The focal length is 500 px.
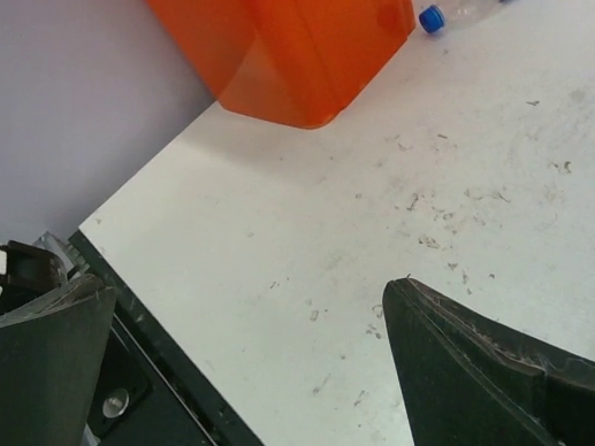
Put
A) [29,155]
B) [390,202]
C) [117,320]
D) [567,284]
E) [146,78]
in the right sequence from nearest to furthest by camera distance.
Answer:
[567,284] < [390,202] < [117,320] < [29,155] < [146,78]

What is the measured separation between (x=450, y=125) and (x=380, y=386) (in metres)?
0.30

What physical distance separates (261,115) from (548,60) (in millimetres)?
348

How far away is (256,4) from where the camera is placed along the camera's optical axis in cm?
50.7

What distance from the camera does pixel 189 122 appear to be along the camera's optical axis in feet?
2.71

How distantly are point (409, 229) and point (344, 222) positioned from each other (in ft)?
0.22

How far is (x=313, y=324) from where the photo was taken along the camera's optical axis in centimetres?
45.2

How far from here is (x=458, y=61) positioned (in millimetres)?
614

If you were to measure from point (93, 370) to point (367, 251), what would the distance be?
0.37m

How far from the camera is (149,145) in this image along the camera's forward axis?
2.600ft

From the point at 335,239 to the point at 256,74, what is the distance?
0.24 metres

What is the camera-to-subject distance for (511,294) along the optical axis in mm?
401

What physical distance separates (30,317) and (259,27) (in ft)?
1.60

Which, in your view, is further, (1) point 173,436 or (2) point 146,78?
(2) point 146,78

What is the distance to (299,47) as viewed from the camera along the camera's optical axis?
556 mm

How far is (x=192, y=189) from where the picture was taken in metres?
0.66

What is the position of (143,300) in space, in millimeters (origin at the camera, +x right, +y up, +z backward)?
(-178, -89, -563)

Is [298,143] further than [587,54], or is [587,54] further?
[298,143]

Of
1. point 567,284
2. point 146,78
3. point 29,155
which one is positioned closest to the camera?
point 567,284

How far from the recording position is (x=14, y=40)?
61.1cm

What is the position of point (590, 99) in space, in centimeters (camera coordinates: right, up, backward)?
(27.9, 11.8, -49.7)

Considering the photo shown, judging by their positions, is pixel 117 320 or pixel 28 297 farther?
pixel 117 320

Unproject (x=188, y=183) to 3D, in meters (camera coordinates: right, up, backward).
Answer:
(-0.151, 0.055, -0.679)
